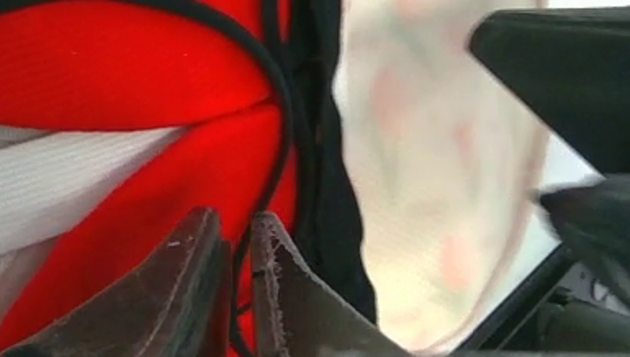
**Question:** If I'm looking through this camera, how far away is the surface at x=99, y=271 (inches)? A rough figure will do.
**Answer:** Around 6 in.

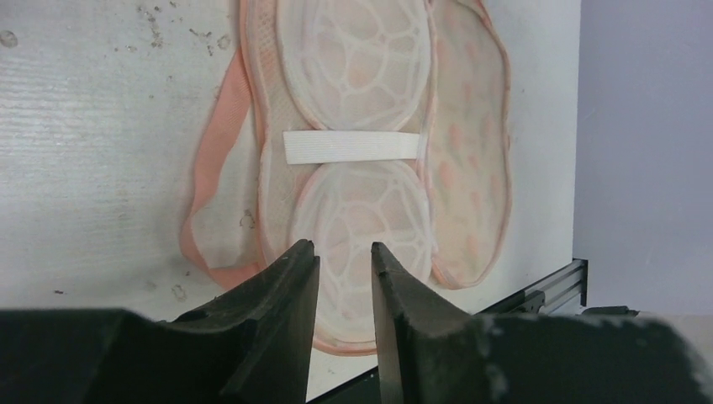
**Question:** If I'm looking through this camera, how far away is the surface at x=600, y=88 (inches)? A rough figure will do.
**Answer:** Around 26 in.

